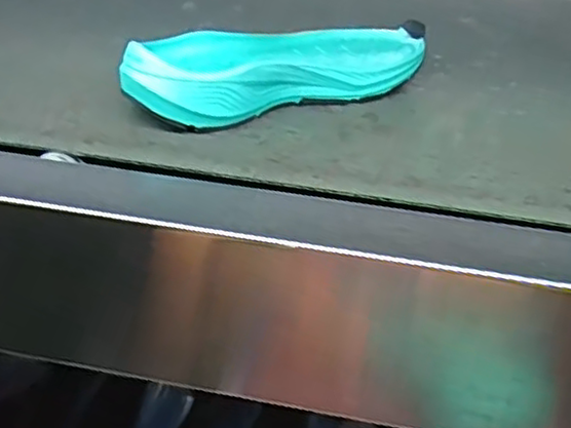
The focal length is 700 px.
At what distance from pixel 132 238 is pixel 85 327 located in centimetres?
10.1

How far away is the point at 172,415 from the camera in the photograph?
0.835 metres

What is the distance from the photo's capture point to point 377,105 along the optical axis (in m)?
0.438

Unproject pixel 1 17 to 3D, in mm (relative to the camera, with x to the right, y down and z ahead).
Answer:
(-228, -157, 564)

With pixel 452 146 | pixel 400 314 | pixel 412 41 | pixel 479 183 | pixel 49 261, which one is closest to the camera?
pixel 479 183

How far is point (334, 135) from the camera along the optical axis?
39.3 cm

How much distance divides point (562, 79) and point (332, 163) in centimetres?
22.9

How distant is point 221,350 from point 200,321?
0.034 m

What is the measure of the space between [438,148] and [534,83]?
0.484 ft

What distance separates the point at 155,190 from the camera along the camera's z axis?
0.333m

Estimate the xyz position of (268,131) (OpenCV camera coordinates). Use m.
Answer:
(-0.009, -0.046, 0.394)

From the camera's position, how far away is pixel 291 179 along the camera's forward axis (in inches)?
13.78

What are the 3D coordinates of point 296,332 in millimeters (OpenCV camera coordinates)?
(9, 99, 591)

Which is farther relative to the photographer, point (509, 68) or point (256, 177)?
point (509, 68)

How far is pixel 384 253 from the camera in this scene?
289mm

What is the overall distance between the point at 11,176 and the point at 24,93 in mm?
114

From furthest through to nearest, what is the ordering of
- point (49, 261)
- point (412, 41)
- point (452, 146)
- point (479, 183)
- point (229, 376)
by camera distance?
point (49, 261) > point (229, 376) > point (412, 41) > point (452, 146) > point (479, 183)

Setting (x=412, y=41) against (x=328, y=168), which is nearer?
(x=328, y=168)

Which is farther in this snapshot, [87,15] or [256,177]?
[87,15]

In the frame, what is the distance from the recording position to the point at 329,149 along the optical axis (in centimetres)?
37.7

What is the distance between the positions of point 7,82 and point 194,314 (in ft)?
0.931

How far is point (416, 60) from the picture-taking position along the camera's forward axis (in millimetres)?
466

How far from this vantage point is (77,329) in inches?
27.85
